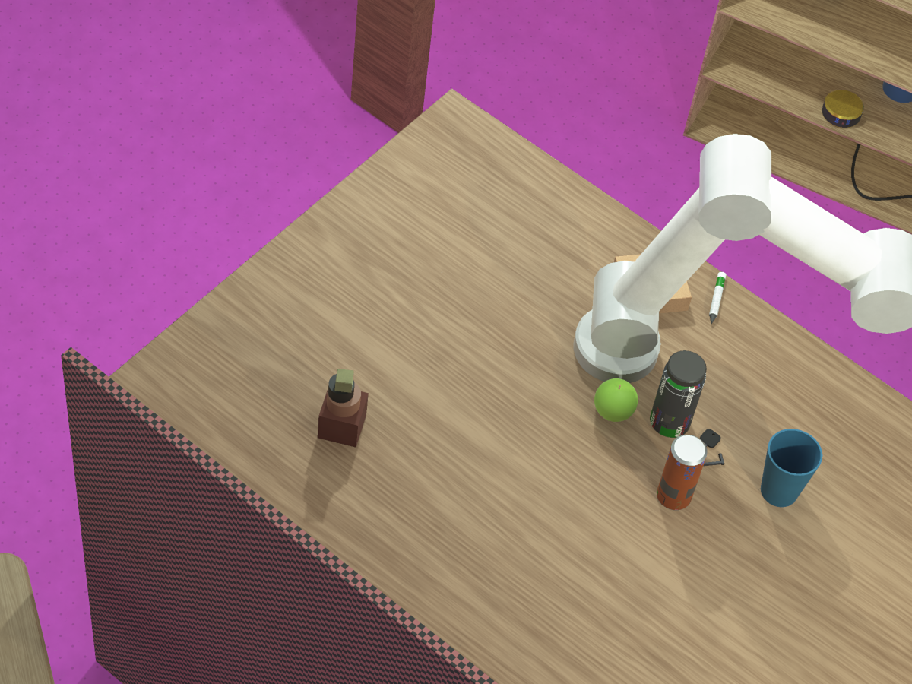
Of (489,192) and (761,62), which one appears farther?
(761,62)

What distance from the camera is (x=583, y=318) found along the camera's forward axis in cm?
326.7

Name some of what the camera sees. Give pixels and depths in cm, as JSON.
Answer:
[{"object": "block", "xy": [344, 380], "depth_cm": 303.9}, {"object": "cup", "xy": [789, 466], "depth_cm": 314.7}]

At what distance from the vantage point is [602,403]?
124.58 inches

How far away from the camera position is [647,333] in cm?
314.4

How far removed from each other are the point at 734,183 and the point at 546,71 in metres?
1.942

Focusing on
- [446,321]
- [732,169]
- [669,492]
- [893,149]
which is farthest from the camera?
[893,149]

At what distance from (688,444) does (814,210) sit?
38.6cm

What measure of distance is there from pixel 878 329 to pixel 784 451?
0.871ft

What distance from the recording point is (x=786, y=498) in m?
3.113

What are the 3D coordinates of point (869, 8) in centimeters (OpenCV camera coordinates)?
(87.2, -70.3, 441.1)

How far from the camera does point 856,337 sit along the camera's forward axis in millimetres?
4409

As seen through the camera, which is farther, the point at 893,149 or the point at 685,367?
the point at 893,149

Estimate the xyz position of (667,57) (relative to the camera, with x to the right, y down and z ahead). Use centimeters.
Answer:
(48.9, -65.8, 483.1)

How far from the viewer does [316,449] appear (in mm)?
3125

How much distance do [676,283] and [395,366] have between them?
461 millimetres

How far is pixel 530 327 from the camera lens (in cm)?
329.2

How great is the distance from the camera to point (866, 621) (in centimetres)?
303.8
